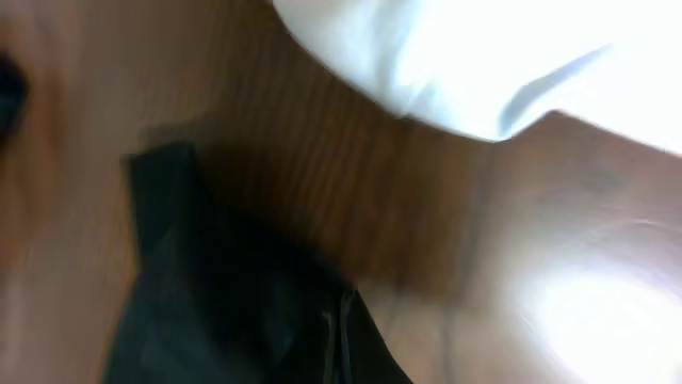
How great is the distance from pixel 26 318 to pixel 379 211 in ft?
0.648

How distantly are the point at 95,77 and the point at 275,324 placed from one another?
0.121 metres

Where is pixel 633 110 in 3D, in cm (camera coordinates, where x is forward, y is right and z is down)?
(8.4, 7.2, -2.0)

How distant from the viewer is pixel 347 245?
0.118 metres

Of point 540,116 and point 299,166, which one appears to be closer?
point 540,116

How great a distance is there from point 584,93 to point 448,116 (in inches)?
1.29

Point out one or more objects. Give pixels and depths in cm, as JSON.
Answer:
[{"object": "dark fabric", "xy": [213, 288], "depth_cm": 13.1}, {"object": "white cloth", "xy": [512, 53], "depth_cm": 8.8}]

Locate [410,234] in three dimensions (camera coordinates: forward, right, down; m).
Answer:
(0.111, 0.023, 0.014)

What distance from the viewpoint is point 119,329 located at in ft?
0.504

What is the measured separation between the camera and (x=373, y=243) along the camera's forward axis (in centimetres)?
11.5

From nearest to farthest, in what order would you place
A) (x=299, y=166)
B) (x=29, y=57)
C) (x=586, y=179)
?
(x=586, y=179) → (x=299, y=166) → (x=29, y=57)

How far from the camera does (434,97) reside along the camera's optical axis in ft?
0.313

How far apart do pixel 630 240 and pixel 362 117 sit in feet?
0.269

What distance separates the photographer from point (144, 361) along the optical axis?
0.149 metres

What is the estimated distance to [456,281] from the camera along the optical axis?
0.357 feet

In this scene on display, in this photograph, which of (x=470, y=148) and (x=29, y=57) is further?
(x=29, y=57)

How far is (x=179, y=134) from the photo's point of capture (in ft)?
0.428

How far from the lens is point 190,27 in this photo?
0.399ft
